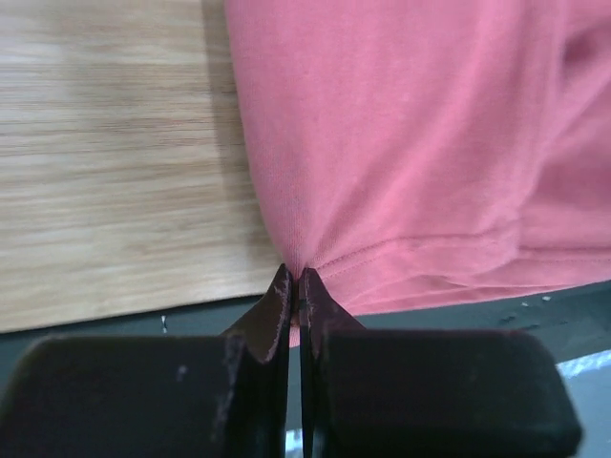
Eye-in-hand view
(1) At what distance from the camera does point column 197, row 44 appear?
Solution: 0.122 metres
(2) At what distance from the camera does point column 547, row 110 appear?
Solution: 0.161 metres
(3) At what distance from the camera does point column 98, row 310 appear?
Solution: 0.158 metres
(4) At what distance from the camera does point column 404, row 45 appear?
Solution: 0.136 metres
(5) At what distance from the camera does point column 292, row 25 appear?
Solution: 0.123 metres
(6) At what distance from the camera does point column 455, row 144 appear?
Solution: 0.160 metres
